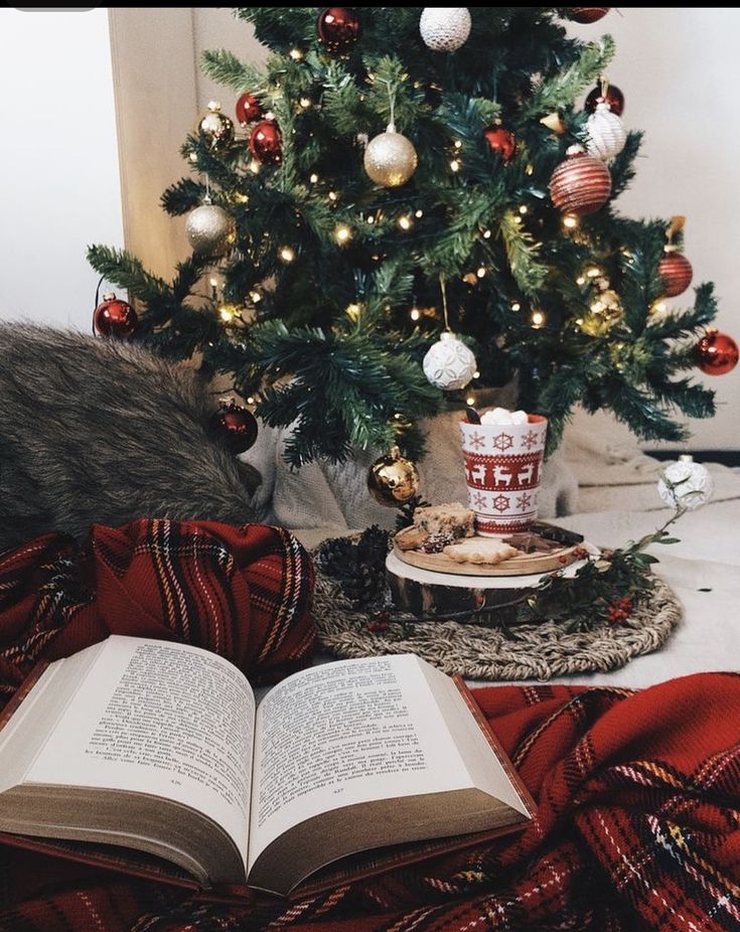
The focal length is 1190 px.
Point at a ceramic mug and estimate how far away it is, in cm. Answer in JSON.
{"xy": [503, 473], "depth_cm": 124.5}
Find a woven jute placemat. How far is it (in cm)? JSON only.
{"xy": [498, 642], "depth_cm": 114.3}
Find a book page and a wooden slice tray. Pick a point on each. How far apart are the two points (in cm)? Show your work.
Book page: pixel (159, 731), depth ≈ 85.4 cm
Wooden slice tray: pixel (489, 570), depth ≈ 117.5 cm
Gap in the image plane ≈ 28.3 cm
Depth gap = 117.5 − 85.4 = 32.1 cm
Straight-line distance = √(gap in the image plane² + depth gap²) = √(28.3² + 32.1²) = 42.8 cm
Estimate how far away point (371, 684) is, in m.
0.935
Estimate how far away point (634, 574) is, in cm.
122.6
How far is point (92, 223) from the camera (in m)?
1.624
